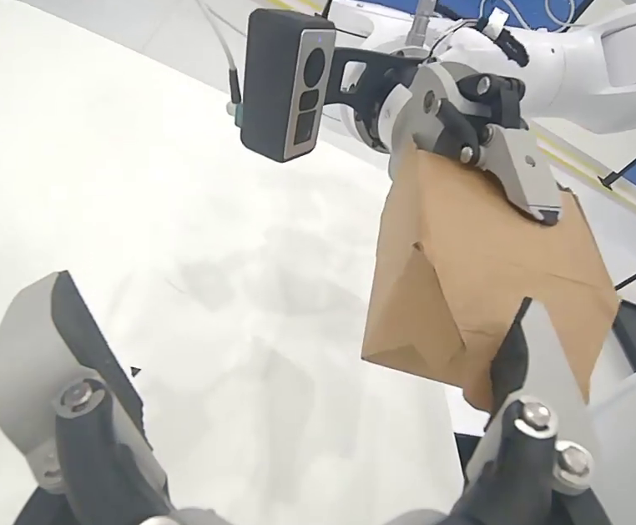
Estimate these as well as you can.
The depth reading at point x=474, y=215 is 17.0 cm.
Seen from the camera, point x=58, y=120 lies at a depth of 39.6 cm.
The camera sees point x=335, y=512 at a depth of 29.5 cm.
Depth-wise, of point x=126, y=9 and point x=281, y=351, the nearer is point x=281, y=351.
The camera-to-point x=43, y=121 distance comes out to 38.6 cm.
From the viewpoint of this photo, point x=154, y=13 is 183.0 cm away.
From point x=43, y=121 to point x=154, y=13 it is 182.1 cm.
